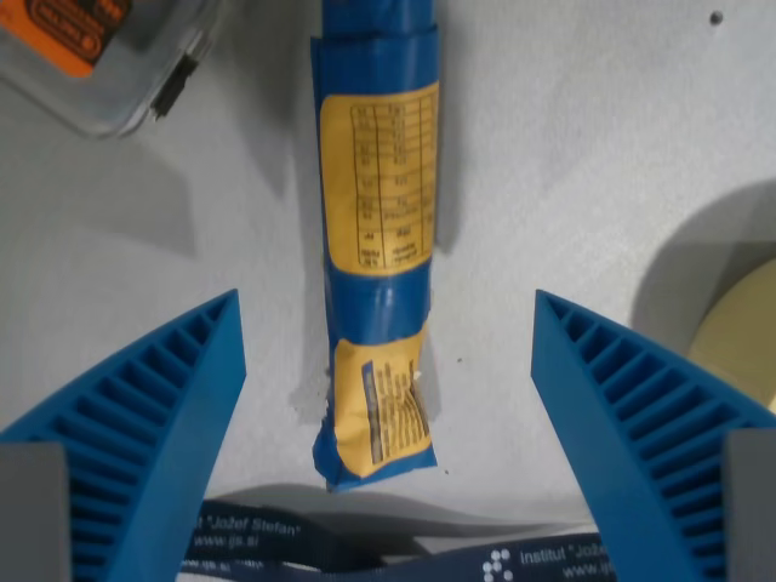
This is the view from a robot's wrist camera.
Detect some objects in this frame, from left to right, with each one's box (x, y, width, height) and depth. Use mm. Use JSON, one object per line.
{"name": "clear plastic box", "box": [0, 0, 221, 137], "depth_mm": 189}
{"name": "dark blue lanyard", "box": [182, 502, 434, 80], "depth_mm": 262}
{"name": "blue cylindrical package", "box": [312, 0, 127, 490], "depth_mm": 178}
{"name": "beige round object", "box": [689, 261, 87, 151], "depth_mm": 227}

